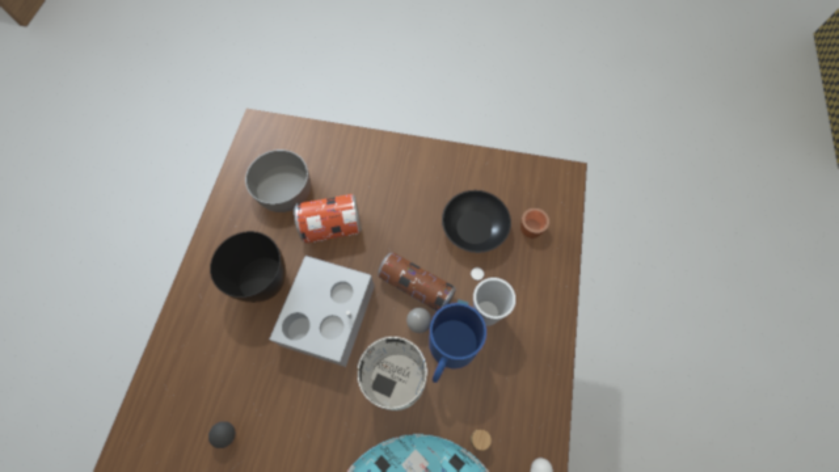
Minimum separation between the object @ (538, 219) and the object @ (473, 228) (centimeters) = 2
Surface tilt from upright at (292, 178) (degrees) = 90
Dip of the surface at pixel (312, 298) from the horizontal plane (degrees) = 0
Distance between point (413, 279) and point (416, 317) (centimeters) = 6
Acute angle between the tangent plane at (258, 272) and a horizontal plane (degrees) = 0
